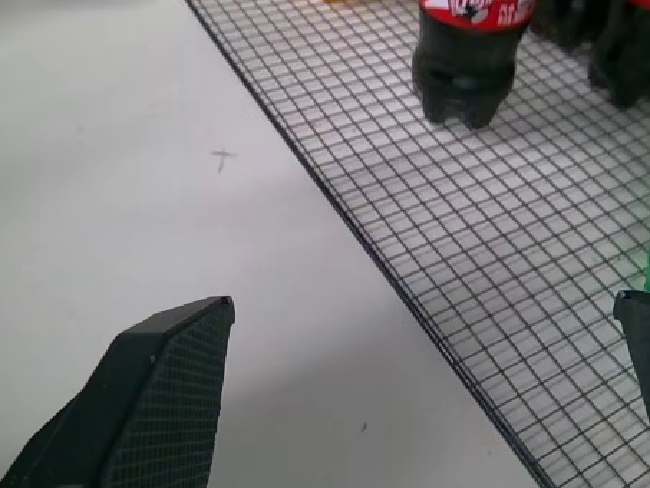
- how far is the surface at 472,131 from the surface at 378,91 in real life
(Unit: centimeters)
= 7
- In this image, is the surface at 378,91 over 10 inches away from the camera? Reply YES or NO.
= YES
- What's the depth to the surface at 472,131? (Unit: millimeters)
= 339
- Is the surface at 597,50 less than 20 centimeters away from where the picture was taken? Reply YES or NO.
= NO
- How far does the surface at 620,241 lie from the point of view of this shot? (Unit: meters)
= 0.28
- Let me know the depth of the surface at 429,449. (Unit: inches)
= 8
